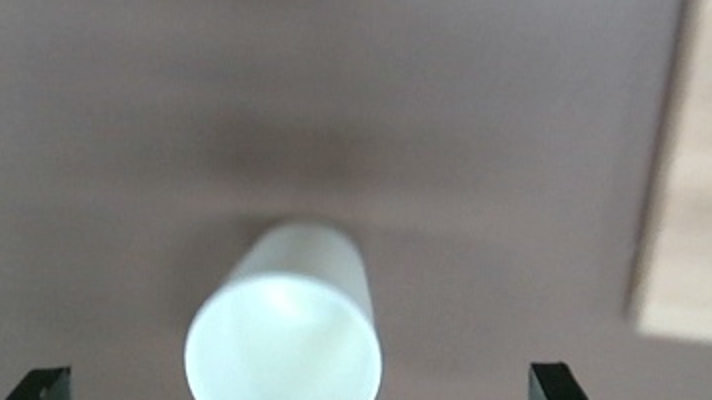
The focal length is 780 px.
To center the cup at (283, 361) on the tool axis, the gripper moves 1.8 centimetres to the left and 7.3 centimetres down.
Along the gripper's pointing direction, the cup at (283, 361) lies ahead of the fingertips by 16.0 centimetres.
